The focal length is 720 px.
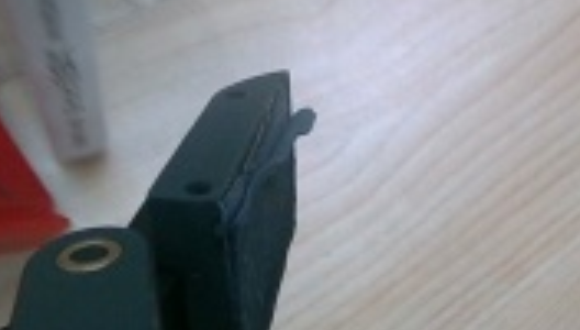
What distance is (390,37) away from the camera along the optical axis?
27.4cm

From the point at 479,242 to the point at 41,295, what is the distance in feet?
0.68

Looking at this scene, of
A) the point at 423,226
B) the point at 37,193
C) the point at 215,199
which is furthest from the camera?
the point at 423,226

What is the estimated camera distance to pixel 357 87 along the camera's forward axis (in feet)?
0.87

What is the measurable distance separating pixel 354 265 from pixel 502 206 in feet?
0.20

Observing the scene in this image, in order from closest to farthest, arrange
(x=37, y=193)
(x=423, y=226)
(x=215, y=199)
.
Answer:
(x=215, y=199) < (x=37, y=193) < (x=423, y=226)

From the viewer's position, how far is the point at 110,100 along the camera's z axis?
25.0 centimetres

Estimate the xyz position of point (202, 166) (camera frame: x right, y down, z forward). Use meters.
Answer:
(-0.009, 0.000, 0.082)

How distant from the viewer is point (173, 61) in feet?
0.84

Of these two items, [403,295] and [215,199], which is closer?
[215,199]

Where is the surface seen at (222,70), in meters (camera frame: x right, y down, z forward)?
(-0.023, -0.034, 0.259)

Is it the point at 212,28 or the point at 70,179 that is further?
the point at 212,28

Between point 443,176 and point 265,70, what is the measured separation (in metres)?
0.08

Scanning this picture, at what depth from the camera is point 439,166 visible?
0.26 m

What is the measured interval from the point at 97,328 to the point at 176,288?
0.56 inches

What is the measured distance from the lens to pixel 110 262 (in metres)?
0.07

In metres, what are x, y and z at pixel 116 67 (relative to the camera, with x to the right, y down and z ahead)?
(-0.058, -0.034, 0.253)

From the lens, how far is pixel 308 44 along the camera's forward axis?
10.51 inches

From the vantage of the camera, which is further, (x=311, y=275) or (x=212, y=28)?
(x=212, y=28)

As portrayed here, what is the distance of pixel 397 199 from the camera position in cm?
25.4

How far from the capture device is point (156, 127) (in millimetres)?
249

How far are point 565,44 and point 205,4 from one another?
0.15 m

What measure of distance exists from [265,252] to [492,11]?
0.752 feet
